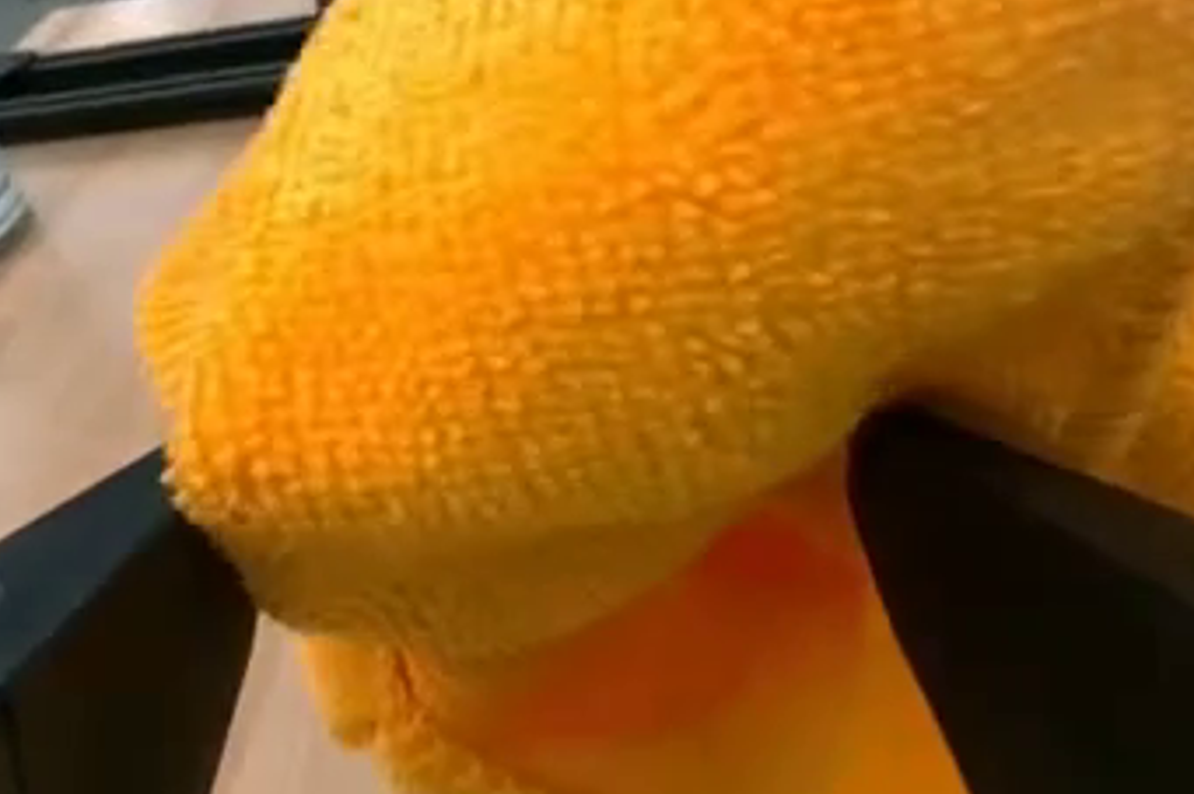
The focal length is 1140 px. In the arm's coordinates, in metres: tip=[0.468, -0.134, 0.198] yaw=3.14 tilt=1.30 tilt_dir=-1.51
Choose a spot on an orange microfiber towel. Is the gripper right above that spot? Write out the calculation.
Orange microfiber towel: at (856, 85)
Where the gripper would land: below the image
Offset right in the image ≈ 0.025 m
Offset up in the image ≈ -0.014 m, ignoring height (the point only appears above the landing spot because of the viewpoint)
Image right, in the arm's axes = (cos(yaw), sin(yaw)) = (cos(3.14), sin(3.14)) = (-1.000, 0.002)
Image up, in the arm's axes = (-sin(yaw), cos(yaw)) = (-0.002, -1.000)
Move = offset right · image right + offset up · image up = 0.025 · (-1.000, 0.002) + (-0.014) · (-0.002, -1.000) = (-0.025, 0.014) m
Goal = tip + move = (0.468, -0.134) + (-0.025, 0.014) = (0.443, -0.120) m
Length of the move = √((-0.025)² + 0.014²) = 0.029 m
Lined up (within 0.02 m)? 0.029 ≥ 0.02, so no
